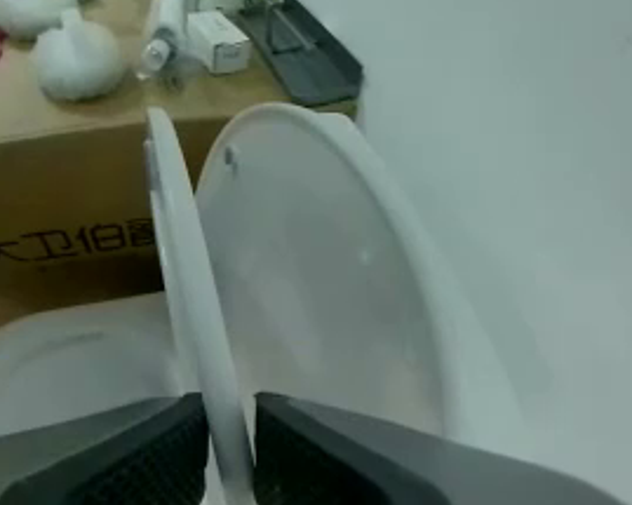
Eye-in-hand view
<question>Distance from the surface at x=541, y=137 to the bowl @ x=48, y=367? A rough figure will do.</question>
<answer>approx 701 mm</answer>
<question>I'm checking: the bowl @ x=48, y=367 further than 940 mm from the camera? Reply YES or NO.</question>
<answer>NO</answer>
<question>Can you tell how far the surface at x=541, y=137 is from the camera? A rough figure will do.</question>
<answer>The surface at x=541, y=137 sits about 289 mm away.</answer>
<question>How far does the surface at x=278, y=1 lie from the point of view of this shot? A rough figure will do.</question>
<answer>The surface at x=278, y=1 sits about 562 mm away.</answer>
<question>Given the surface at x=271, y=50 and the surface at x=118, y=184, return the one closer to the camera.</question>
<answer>The surface at x=118, y=184 is in front.</answer>
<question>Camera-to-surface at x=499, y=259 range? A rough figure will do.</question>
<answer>Somewhere near 357 mm.</answer>
